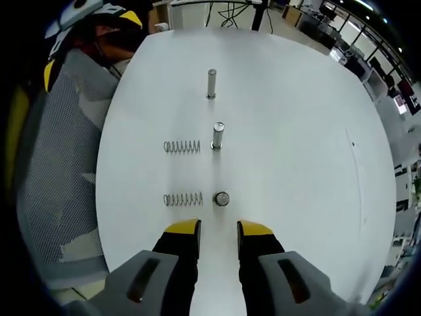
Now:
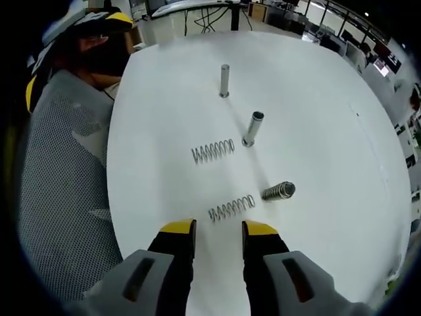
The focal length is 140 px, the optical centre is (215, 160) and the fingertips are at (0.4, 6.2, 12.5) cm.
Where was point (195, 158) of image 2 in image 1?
[166, 150]
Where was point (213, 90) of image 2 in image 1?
[202, 89]
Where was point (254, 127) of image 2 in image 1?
[216, 137]
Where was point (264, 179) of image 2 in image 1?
[221, 183]
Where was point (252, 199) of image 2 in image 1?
[201, 197]
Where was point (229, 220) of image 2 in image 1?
[180, 208]
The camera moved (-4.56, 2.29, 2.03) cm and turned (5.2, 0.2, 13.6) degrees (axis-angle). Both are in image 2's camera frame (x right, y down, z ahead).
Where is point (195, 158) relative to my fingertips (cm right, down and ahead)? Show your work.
Match in image 1: (166, 150)
Lens distortion: too large to triangulate
Depth ≈ 17.6 cm
Right of the camera = (x - centre x) * depth / focal length = (195 - 215) * 17.6 / 140 = -2.5 cm
Down from the camera = (y - centre y) * depth / focal length = (158 - 160) * 17.6 / 140 = -0.3 cm
From the fingertips = (right, down, depth) - fingertips = (-2.5, -0.3, 17.6) - (0.4, 6.2, 12.5) = (-2.9, -6.5, 5.1) cm
Is that point where the fingertips would close? no
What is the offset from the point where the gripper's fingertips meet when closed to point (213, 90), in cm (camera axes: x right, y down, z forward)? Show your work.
Match in image 1: (202, 89)
Lens distortion: too large to triangulate
Depth ≈ 22.0 cm
Right of the camera ≈ -0.4 cm
Down from the camera ≈ -12.1 cm
From the fingertips = (right, down, depth) - fingertips = (-0.4, -12.1, 22.0) - (0.4, 6.2, 12.5) = (-0.8, -18.3, 9.5) cm
Is that point where the fingertips would close? no
